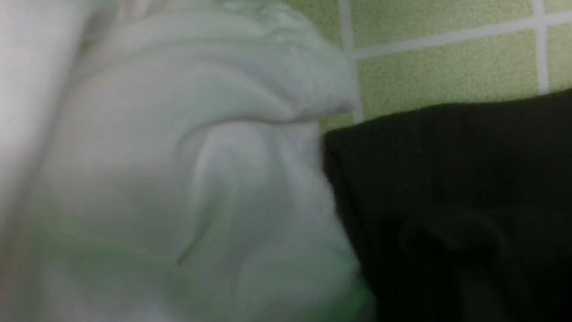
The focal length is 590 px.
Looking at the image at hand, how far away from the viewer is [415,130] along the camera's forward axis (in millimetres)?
130

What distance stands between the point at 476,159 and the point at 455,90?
0.068 ft

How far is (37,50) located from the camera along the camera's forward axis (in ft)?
0.228

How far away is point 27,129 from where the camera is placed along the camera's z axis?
68mm

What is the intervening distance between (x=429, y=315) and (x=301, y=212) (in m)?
0.031

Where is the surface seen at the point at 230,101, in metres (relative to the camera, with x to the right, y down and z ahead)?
(-0.010, -0.010, 0.102)

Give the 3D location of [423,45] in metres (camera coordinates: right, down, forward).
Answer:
(0.033, -0.028, 0.142)

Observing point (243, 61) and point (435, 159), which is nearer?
point (243, 61)

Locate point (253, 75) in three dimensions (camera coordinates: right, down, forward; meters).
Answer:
(-0.006, -0.015, 0.106)

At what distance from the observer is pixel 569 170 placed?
0.131 metres

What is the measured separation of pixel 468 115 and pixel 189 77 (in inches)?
2.64

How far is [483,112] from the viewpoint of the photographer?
0.437 ft

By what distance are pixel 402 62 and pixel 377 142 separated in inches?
1.01

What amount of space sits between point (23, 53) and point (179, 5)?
0.145ft

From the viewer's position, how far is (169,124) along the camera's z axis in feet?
0.305

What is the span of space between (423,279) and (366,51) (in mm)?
57

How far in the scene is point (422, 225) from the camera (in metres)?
0.117

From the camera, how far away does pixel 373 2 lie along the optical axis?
5.60 inches

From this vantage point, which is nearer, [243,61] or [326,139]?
[243,61]

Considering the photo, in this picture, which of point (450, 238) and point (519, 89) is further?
point (519, 89)

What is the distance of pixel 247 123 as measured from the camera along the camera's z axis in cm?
10.7
